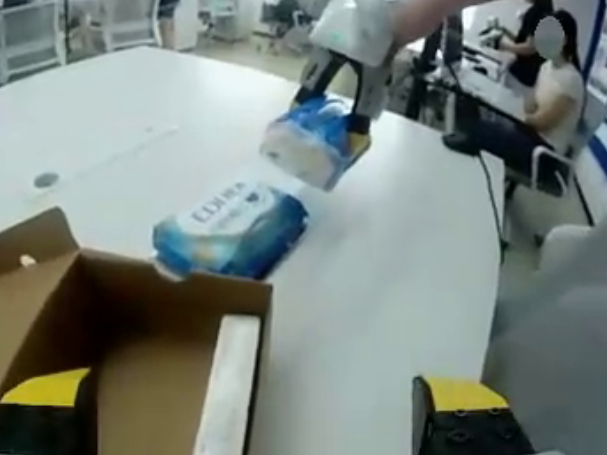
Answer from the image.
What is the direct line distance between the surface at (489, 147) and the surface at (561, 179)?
481 mm.
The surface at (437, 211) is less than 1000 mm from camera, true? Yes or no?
Yes.
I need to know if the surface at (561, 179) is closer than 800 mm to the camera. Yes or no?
No.
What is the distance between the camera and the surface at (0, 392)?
150 mm.
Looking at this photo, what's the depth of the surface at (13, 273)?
264 mm.
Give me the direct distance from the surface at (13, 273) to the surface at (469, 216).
612 mm.
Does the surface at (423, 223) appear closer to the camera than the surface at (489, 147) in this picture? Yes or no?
Yes.
